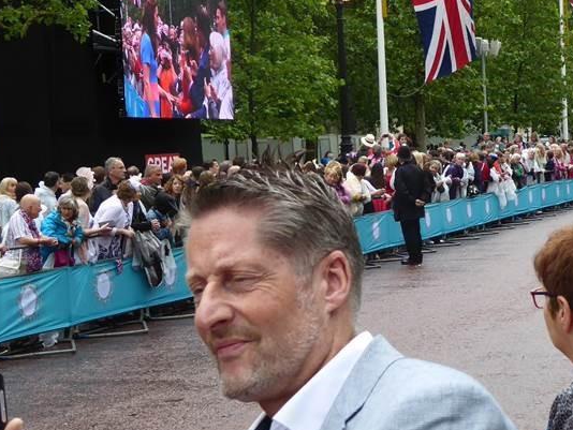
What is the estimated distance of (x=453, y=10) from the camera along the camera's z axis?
2717 centimetres

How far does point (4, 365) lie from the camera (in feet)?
49.4

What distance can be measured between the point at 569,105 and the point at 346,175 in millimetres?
35140

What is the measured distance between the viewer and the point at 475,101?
5108cm

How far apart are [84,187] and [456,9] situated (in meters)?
10.8

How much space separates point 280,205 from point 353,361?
0.29 meters

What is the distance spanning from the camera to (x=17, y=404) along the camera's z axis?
12.6m

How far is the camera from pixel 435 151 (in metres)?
41.0

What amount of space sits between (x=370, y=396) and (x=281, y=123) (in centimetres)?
3920

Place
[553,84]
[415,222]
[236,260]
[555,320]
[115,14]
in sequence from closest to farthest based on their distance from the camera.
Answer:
[236,260] < [555,320] < [415,222] < [115,14] < [553,84]

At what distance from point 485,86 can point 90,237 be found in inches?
1346

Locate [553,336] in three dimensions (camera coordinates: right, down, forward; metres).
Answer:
(0.72, 0.33, 3.94)

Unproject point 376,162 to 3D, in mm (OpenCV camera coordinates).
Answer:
(1750, -1027, 28719)

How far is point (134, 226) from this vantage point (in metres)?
18.3

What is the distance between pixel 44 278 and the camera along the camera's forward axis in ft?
52.5

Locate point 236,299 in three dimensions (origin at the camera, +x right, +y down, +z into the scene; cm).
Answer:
(-7, 13, 223)

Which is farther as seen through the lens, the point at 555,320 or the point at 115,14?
the point at 115,14

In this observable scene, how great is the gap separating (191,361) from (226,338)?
12.7 m

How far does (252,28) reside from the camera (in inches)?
1569

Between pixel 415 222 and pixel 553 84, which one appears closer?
pixel 415 222

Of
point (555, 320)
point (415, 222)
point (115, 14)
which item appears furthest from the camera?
point (115, 14)

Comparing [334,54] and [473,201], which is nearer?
[473,201]

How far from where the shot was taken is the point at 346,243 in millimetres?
2342
